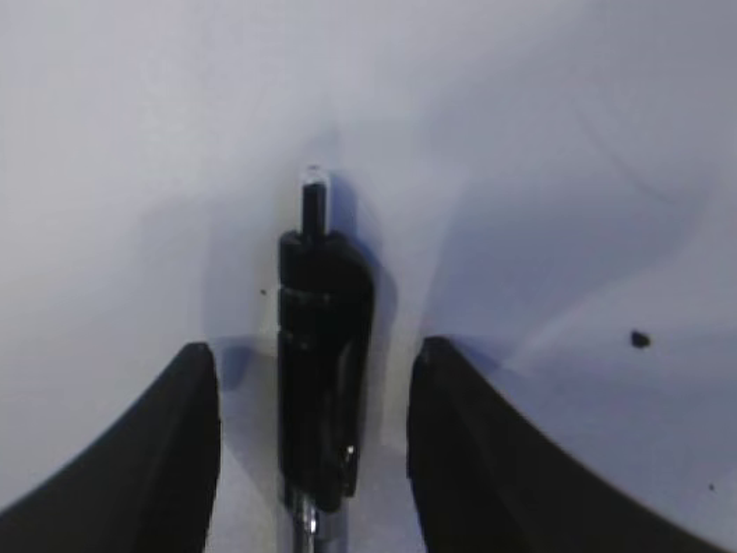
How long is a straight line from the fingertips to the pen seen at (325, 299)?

16 millimeters

